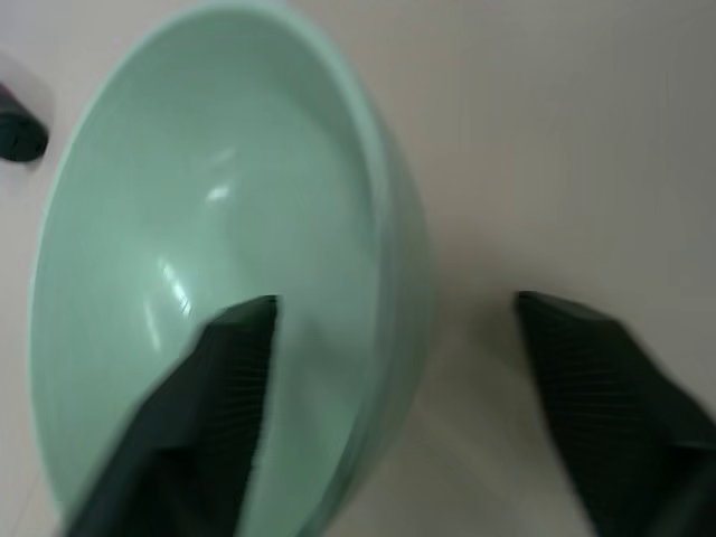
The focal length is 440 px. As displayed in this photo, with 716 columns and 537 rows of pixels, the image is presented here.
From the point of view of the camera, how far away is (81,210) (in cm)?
15.6

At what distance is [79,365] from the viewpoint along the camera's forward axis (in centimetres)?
15.5

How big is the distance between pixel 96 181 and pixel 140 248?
28 mm

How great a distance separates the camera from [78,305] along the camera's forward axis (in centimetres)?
15.8

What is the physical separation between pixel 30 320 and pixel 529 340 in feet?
0.526

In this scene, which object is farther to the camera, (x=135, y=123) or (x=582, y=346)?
(x=135, y=123)

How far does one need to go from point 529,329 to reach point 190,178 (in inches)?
5.00

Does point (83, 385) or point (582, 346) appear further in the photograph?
point (83, 385)

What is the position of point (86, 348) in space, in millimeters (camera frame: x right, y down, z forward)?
(-98, 28, 157)

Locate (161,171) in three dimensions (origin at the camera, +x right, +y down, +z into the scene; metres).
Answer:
(-0.071, -0.036, 0.157)

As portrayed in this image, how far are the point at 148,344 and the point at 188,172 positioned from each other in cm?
6.6

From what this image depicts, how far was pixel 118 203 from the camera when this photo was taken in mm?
159

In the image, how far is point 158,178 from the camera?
0.520 feet

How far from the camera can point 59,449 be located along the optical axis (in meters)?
0.141

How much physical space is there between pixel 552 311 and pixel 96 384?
152 millimetres

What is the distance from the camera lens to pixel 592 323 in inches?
3.03

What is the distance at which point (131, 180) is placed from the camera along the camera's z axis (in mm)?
157

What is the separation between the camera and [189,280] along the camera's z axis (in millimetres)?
166

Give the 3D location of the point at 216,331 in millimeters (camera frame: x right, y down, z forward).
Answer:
(-25, 11, 77)

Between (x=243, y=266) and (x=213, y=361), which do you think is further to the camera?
(x=243, y=266)

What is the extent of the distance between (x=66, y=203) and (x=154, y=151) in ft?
0.120
